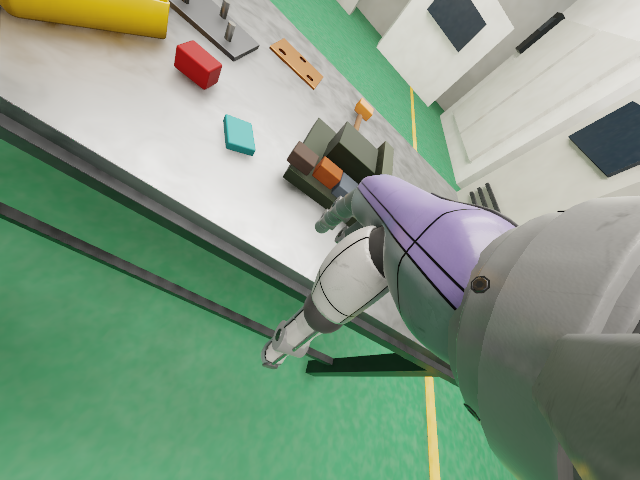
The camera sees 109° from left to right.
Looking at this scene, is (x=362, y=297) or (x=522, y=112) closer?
(x=362, y=297)

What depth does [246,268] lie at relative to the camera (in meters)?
0.381

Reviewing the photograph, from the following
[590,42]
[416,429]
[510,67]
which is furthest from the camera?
[510,67]

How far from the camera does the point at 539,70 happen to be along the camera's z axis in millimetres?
4303

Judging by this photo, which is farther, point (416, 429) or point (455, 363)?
point (416, 429)

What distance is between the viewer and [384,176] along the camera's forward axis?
12.4 cm

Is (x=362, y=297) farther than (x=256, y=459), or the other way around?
(x=256, y=459)

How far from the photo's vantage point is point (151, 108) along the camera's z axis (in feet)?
1.150

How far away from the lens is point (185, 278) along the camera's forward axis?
104.5cm

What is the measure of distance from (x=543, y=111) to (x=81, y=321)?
5.833 meters

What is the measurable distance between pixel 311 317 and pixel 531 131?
212.89 inches

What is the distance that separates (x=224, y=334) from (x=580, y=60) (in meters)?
6.265

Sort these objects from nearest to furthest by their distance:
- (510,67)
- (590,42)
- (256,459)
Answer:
(256,459), (590,42), (510,67)

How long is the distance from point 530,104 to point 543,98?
6.91 inches

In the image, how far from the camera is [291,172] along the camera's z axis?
1.447 ft

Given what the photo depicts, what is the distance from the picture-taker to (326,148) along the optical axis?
0.532 metres

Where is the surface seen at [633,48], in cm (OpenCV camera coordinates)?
(423.1, -258.4, 309.3)

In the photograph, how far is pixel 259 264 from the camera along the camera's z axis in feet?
1.246

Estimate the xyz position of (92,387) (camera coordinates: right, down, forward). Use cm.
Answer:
(-74.7, 48.4, 75.2)

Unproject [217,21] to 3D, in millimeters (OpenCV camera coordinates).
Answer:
(-237, -506, 531)

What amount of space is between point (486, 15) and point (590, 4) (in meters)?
1.685

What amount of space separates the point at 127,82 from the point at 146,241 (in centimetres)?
86.0

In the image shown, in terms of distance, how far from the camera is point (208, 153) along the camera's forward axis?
37.7cm
